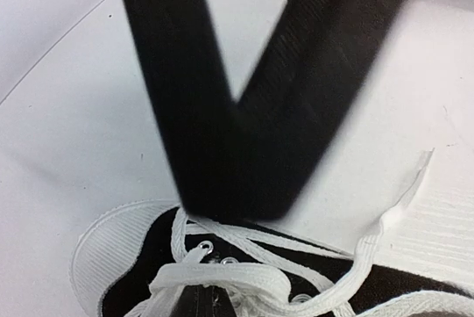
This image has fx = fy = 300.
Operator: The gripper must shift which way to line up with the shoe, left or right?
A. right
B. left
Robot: A.
